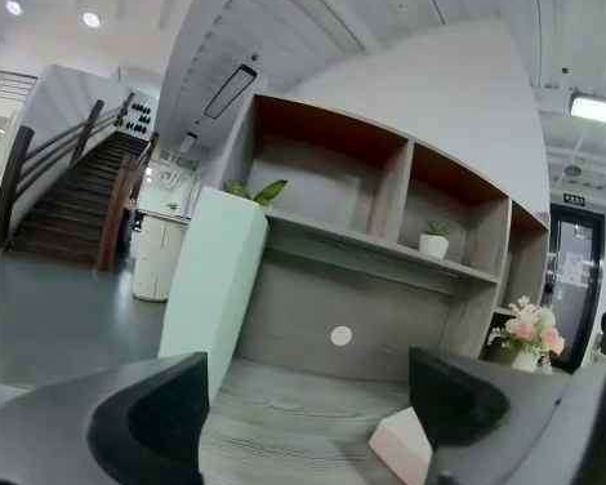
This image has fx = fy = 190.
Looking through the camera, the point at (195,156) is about 421.4 cm away.
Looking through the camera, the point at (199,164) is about 433.5 cm away.
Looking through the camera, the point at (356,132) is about 35.4 cm away.
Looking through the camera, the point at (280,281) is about 42.4 cm away.
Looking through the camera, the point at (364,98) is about 117.5 cm away.
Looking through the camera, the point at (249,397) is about 28.7 cm away.
